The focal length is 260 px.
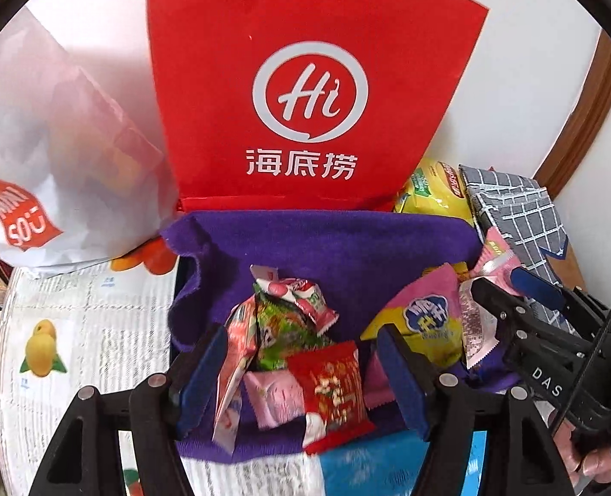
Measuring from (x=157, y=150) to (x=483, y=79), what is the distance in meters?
0.44

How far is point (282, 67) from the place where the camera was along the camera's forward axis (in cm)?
14.7

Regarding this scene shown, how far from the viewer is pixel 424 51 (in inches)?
5.29

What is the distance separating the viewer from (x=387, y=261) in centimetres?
27.5

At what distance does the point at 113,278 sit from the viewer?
0.22 m

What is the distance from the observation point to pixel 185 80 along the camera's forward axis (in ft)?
0.46

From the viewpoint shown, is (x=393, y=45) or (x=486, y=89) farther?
(x=486, y=89)

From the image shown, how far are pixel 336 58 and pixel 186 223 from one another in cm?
18.4

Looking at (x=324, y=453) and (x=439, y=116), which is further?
(x=439, y=116)

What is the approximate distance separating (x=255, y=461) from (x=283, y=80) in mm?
280

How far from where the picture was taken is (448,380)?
0.07 m

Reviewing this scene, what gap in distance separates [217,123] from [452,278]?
9.03 inches

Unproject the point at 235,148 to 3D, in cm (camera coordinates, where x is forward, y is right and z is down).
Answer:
(19.7, -5.6, -8.0)

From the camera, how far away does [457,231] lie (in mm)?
289

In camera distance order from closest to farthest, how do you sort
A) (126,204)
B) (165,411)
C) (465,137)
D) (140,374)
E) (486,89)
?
(165,411)
(140,374)
(126,204)
(486,89)
(465,137)

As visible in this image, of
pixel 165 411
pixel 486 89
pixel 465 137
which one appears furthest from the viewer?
pixel 465 137

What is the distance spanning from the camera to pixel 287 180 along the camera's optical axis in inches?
9.11

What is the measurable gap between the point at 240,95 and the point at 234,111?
1.4cm

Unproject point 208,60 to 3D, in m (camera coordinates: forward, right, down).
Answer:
(0.132, -0.062, -0.124)

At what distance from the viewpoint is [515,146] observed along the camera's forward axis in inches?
14.16

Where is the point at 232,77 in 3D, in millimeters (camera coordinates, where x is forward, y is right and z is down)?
(147, -48, -116)

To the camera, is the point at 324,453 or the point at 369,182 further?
the point at 369,182

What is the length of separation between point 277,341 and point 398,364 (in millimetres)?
99
